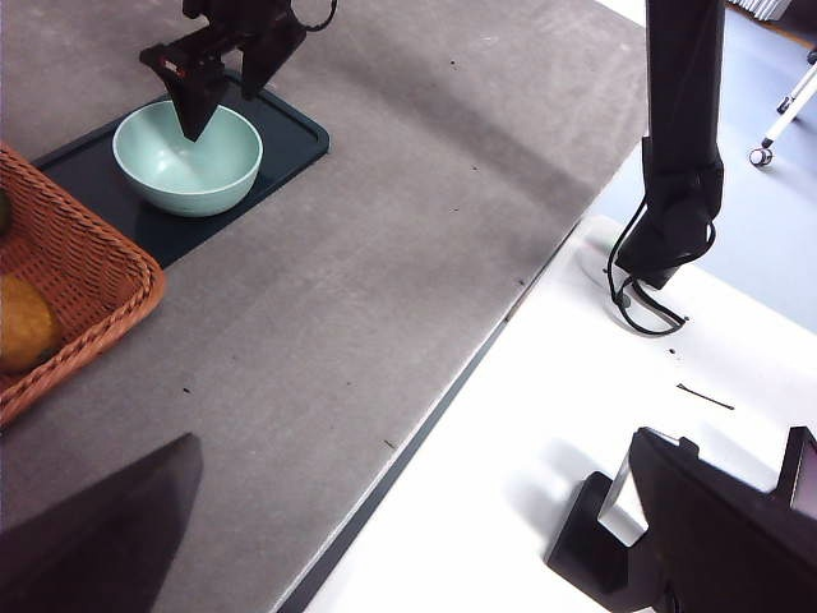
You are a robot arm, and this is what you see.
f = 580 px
Input: What's the depth to the golden oval fruit at column 23, row 321? Use centimetres.
Output: 39
Input: If I wanted my jaws lined up with the golden oval fruit at column 23, row 321, how far would I slide sideways? Use centimetres. Positive means right.
Output: -26
